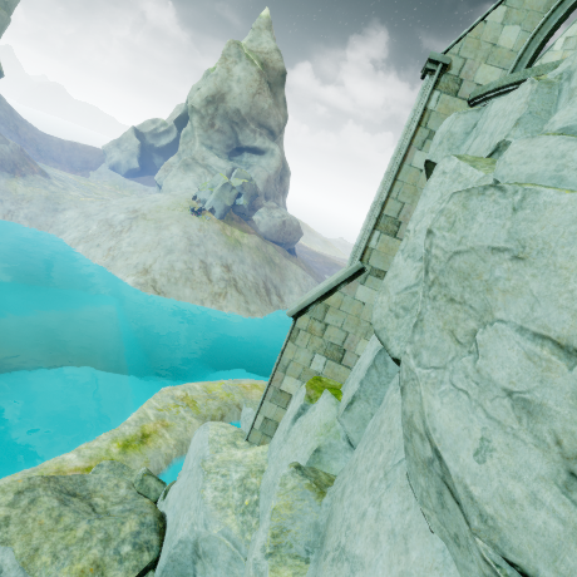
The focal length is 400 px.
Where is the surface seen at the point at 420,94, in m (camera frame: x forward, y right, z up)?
(8.70, 2.93, 4.34)

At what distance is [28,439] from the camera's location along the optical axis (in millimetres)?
15913

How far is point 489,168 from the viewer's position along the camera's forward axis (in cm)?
444

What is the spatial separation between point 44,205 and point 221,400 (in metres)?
29.8

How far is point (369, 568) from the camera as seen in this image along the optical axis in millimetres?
3880

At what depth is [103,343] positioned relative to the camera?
28838mm

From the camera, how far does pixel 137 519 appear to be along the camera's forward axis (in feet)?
27.0

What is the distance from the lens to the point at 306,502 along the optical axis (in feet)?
18.1

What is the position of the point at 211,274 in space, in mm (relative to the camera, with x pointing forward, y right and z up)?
(36686, -7200, 1480)

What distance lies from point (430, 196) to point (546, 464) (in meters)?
3.14

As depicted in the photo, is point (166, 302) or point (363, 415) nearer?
point (363, 415)

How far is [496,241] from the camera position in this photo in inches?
110

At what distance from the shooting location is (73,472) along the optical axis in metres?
14.0

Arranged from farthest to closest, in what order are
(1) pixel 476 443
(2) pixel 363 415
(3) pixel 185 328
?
1. (3) pixel 185 328
2. (2) pixel 363 415
3. (1) pixel 476 443

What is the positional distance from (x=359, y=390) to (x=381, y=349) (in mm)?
780

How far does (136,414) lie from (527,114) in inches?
713

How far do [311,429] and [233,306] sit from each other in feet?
96.6

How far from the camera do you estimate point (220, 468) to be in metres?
8.10

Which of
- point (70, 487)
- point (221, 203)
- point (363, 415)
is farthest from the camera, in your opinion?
point (221, 203)

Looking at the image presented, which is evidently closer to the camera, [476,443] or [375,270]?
[476,443]

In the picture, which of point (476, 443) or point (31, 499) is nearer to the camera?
point (476, 443)

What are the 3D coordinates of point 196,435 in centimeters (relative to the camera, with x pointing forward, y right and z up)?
(1140, -257, -398)

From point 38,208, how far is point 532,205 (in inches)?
1733
